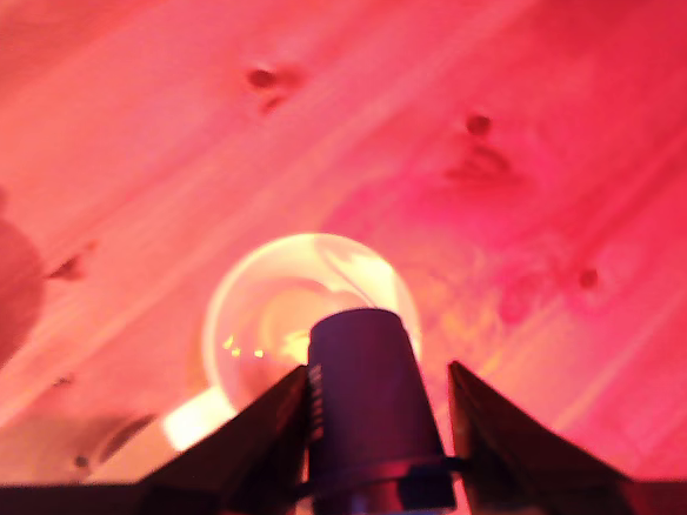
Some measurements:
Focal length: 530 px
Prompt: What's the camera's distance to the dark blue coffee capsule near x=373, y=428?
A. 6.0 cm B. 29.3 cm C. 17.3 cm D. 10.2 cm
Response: D. 10.2 cm

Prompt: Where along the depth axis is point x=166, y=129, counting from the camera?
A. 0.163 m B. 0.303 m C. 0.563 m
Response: B. 0.303 m

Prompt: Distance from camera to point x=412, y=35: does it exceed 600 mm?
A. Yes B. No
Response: B. No

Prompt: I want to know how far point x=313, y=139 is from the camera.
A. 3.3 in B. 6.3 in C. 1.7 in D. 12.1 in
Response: D. 12.1 in

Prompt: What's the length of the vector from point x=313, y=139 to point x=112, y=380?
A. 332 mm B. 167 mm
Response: B. 167 mm

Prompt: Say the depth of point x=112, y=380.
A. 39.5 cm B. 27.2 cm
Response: B. 27.2 cm

